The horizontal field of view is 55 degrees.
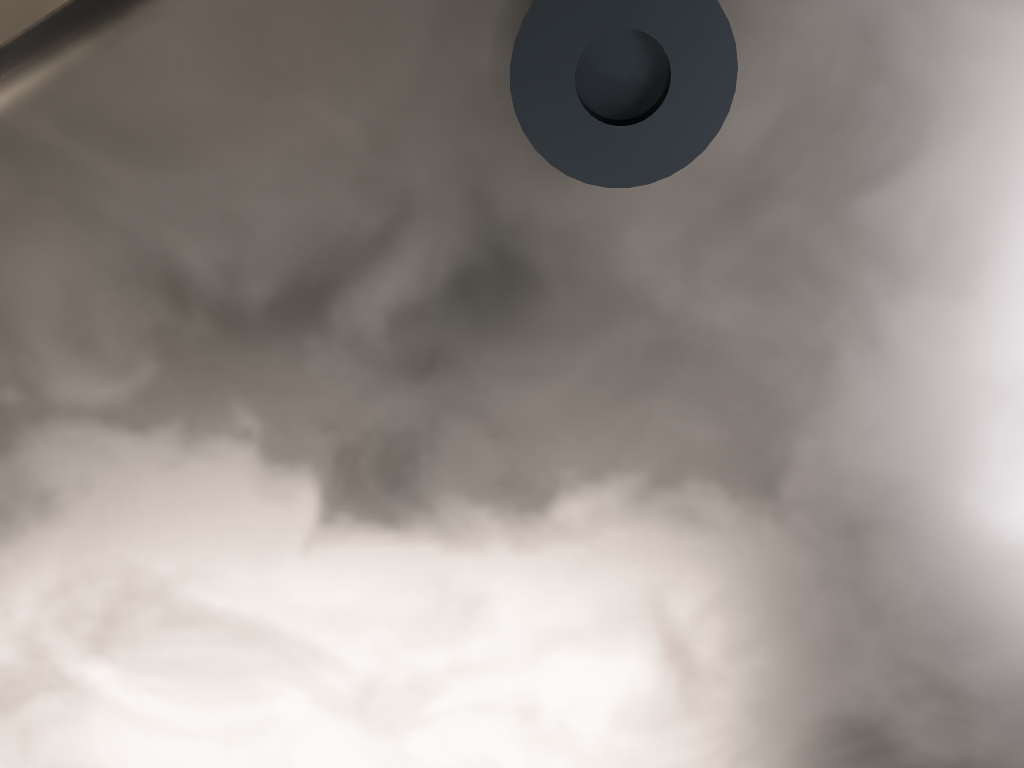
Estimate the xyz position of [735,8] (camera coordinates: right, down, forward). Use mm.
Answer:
(51, -85, 220)

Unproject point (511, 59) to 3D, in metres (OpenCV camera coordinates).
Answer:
(0.000, -0.074, 0.222)

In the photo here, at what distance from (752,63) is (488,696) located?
21.8 cm

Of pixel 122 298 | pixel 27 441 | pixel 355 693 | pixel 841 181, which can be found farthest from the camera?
pixel 355 693

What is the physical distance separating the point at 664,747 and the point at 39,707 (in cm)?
22.0

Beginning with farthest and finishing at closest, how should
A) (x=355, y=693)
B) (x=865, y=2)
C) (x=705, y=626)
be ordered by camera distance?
(x=355, y=693)
(x=705, y=626)
(x=865, y=2)

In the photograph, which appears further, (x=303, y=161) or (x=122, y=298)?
(x=122, y=298)

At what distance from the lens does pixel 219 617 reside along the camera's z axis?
0.318 m

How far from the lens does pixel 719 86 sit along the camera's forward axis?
22.3 centimetres

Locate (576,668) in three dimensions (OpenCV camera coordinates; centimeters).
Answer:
(2.1, 9.4, 32.3)

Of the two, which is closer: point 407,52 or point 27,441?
point 407,52

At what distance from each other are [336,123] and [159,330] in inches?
3.10

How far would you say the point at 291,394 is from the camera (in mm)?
276

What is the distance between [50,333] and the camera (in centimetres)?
26.9

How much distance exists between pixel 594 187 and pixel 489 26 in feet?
0.150

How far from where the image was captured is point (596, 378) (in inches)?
10.58

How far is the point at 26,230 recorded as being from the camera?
0.255 meters

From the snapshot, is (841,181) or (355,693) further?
(355,693)

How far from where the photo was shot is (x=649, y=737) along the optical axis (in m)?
0.337

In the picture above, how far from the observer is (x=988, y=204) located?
24.0cm

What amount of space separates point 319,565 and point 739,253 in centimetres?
16.0

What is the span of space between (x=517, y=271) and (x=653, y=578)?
0.362ft

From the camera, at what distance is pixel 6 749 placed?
1.165 ft
